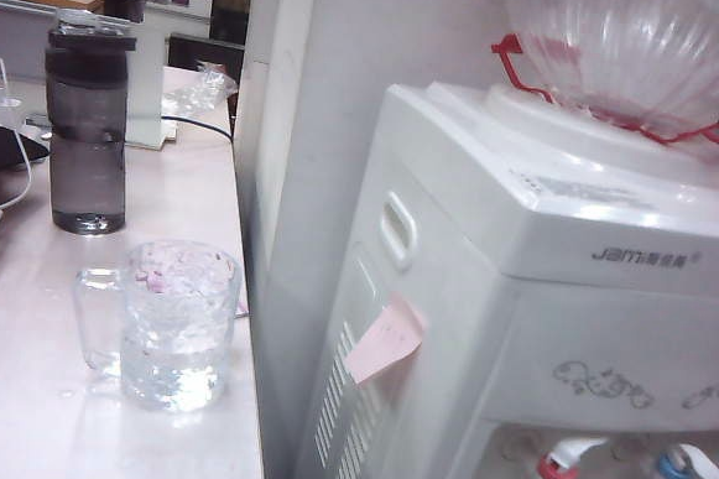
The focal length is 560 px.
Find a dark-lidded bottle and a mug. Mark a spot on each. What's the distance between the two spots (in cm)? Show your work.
Dark-lidded bottle: pixel (89, 131), depth: about 53.3 cm
Mug: pixel (177, 323), depth: about 36.0 cm
Gap in the image plane: about 21.6 cm
Depth gap = 53.3 - 36.0 = 17.3 cm
Total distance = sqrt(gap in the image plane^2 + depth gap^2) = sqrt(21.6^2 + 17.3^2) = 27.7 cm
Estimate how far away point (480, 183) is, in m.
0.34
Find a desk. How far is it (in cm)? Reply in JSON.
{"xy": [77, 453], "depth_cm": 34.9}
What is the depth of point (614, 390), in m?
0.37
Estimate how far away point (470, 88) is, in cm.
54.4
